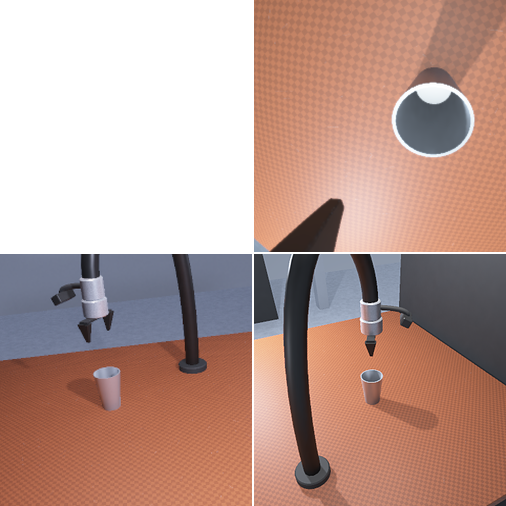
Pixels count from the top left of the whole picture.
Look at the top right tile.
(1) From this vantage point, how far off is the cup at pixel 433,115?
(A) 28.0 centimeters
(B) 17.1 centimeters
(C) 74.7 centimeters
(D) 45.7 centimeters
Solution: A
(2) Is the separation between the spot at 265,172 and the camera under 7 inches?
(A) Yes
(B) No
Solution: B
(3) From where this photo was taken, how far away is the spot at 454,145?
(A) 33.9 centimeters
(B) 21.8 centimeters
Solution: B
